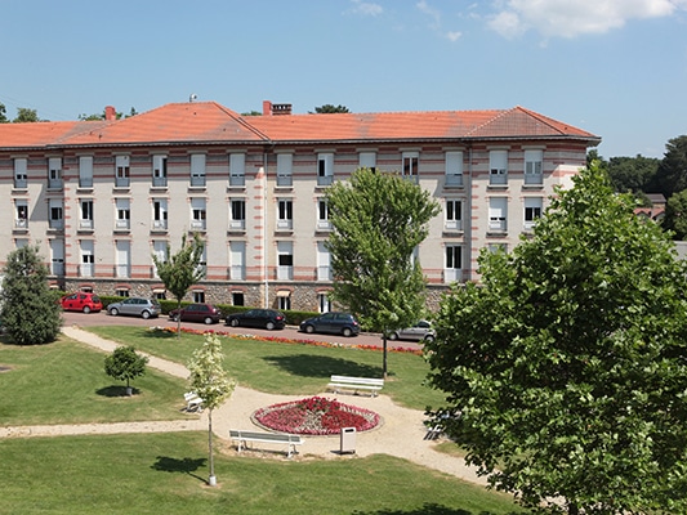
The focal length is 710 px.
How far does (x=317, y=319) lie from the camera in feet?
137

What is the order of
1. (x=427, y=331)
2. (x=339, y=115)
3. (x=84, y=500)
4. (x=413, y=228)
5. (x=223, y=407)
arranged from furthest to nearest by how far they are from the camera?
(x=339, y=115) → (x=427, y=331) → (x=413, y=228) → (x=223, y=407) → (x=84, y=500)

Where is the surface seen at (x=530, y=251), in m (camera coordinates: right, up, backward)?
(3.35, 0.10, -12.58)

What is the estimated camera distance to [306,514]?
15618 mm

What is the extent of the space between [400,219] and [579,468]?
68.8 ft

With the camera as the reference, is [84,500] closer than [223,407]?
Yes

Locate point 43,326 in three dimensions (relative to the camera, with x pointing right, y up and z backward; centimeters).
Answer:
(-1469, -337, -3476)

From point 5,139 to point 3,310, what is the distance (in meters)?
20.8

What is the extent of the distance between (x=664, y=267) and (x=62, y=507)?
12.9 meters

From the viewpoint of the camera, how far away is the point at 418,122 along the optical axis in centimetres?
4605

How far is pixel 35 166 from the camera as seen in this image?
5026 cm

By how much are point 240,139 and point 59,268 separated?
16634mm

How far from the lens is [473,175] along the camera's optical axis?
4408cm

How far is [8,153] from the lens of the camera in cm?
5033

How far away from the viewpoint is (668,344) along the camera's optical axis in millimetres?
11107

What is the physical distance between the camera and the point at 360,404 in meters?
26.8

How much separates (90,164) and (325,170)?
53.0 ft

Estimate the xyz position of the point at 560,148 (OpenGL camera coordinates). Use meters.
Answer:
(13.25, 6.67, -42.93)

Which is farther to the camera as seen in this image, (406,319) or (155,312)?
(155,312)

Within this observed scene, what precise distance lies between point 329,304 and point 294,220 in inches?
235

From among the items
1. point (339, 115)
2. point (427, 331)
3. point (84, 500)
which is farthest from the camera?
point (339, 115)

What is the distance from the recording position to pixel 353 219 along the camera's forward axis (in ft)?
100
